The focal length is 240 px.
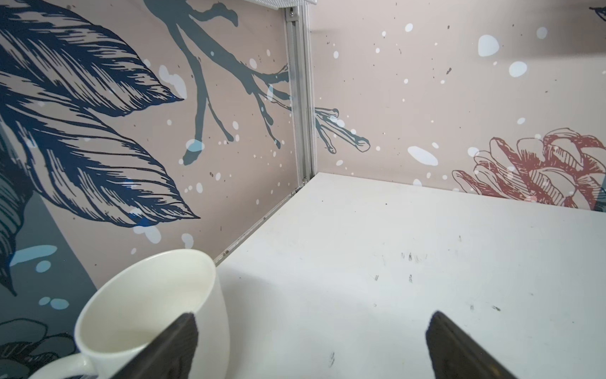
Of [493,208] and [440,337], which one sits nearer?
[440,337]

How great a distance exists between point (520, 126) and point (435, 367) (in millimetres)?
497

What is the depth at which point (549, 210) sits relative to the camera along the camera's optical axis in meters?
0.38

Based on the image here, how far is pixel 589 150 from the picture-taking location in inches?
15.00

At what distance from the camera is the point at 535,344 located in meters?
0.21

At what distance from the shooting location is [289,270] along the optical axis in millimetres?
316

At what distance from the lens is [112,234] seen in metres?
0.28

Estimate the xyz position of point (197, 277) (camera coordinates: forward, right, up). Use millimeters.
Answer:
(197, -85, -67)

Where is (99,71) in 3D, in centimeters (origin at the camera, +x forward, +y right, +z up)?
(24.8, -20.8, 11.3)

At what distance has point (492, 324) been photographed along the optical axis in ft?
0.76

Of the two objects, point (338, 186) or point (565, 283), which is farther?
point (338, 186)

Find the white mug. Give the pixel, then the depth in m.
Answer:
[147, 309], 0.192 m

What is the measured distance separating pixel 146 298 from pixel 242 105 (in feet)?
1.05

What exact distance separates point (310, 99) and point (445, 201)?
0.35m

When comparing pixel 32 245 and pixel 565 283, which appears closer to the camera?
pixel 32 245

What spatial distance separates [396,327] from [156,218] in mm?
312

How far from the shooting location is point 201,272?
19.3 cm

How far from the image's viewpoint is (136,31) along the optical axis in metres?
0.27
